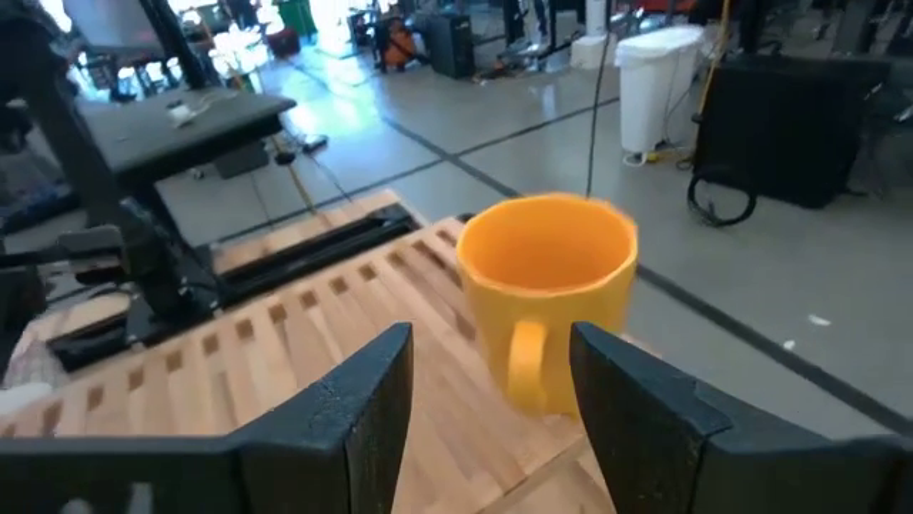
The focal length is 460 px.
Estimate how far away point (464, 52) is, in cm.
435.0
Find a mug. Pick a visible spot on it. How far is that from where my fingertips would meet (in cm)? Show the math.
Where the fingertips would meet: pixel (497, 338), depth ≈ 10.9 cm
Mug: pixel (547, 249), depth ≈ 26.3 cm
Ahead = object depth - fingertip depth = 26.3 - 10.9 = 15.4 cm
Right of the fingertips ≈ 4.3 cm
Down from the fingertips ≈ -2.4 cm
Distance = √(ahead² + right² + down²) = √(15.4² + 4.3² + (-2.4)²) = 16.2 cm
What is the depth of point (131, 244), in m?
0.579
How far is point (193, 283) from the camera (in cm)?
67.6
